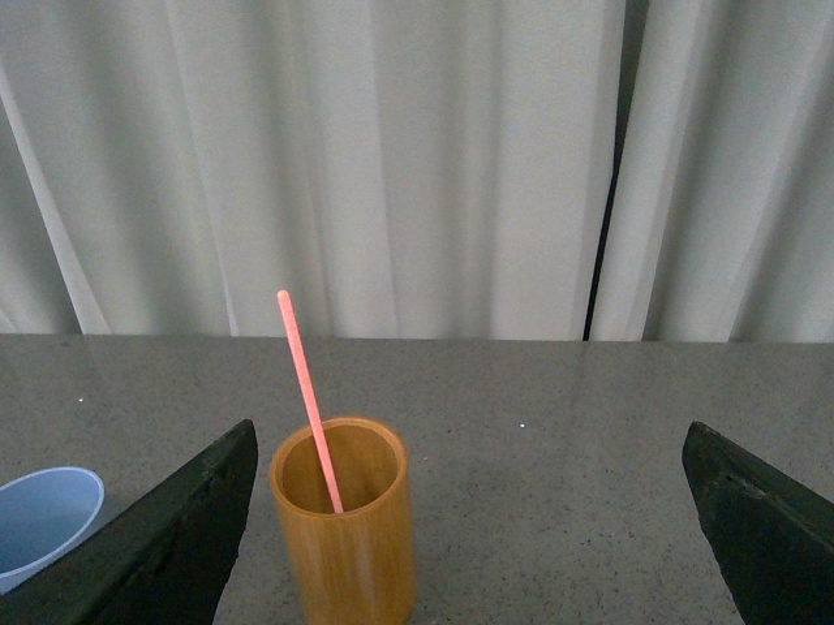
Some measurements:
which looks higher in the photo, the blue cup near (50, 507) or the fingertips the fingertips
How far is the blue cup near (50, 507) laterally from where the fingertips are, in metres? 0.247 metres left
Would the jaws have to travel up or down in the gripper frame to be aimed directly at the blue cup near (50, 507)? down
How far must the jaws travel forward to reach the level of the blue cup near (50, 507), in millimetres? 151 millimetres
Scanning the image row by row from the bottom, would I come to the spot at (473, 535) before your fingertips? yes
